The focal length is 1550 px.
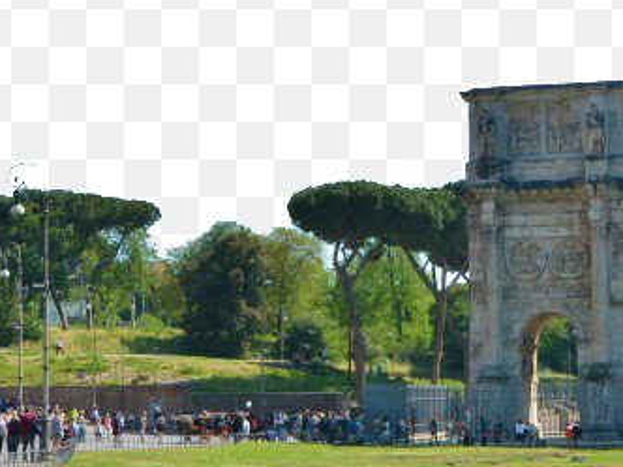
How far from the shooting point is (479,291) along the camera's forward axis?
50.5 m

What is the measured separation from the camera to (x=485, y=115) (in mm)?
50556

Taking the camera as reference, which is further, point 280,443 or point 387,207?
point 387,207

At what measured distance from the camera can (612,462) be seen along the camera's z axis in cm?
3562

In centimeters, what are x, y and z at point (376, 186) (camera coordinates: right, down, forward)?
(283, -205, 6763)

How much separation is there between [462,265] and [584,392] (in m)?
23.3

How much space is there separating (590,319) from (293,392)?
21958 millimetres

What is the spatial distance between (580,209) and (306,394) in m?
17.7

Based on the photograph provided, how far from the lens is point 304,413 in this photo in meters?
55.7

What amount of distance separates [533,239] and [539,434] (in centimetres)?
653

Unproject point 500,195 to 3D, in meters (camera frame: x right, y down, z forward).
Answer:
(6.13, -1.23, 50.06)

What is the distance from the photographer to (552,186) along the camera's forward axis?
1948 inches

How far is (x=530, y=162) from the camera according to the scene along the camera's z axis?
50341 millimetres

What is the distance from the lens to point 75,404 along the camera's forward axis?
6509 cm

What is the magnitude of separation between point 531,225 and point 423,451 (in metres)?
11.1

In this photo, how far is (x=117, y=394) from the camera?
2548 inches

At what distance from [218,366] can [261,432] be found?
2602cm

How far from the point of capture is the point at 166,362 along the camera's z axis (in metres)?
78.4

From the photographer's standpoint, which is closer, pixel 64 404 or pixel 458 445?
pixel 458 445

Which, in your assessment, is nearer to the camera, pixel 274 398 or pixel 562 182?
pixel 562 182

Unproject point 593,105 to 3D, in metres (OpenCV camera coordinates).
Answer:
(9.03, -4.10, 49.00)
